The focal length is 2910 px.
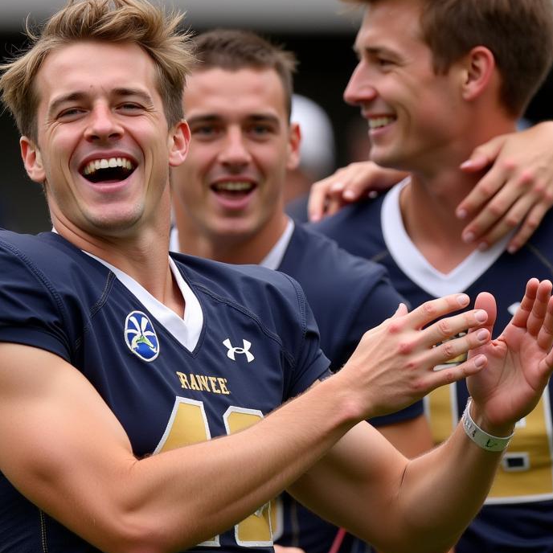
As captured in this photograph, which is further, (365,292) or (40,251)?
(365,292)

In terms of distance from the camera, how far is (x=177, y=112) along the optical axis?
6.66 m

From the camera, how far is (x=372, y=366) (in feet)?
18.1

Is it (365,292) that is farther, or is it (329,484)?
(365,292)

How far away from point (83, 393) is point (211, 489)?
32 cm

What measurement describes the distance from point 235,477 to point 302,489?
1.21 m

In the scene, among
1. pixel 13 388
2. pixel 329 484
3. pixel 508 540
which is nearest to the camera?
pixel 13 388

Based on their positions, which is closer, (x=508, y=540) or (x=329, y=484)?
(x=329, y=484)

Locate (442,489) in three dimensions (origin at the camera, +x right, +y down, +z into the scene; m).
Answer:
(0.36, 0.46, 6.24)

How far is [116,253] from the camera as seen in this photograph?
6.16 m

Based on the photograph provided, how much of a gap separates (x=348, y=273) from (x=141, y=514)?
2.68 metres

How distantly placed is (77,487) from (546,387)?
2.53m

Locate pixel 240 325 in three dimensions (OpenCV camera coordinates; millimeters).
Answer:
(-77, 105, 6254)

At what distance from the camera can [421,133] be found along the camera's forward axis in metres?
8.09

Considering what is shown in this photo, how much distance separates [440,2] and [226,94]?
0.89m

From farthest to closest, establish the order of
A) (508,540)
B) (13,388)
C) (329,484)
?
1. (508,540)
2. (329,484)
3. (13,388)

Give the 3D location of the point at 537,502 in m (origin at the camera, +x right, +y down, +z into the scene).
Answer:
(0.68, 0.59, 7.55)

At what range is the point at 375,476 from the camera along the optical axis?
6.41 m

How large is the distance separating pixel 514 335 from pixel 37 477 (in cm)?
125

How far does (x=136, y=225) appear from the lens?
6.11m

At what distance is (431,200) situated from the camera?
327 inches

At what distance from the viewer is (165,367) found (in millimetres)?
5810

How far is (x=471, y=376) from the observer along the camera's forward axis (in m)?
6.06
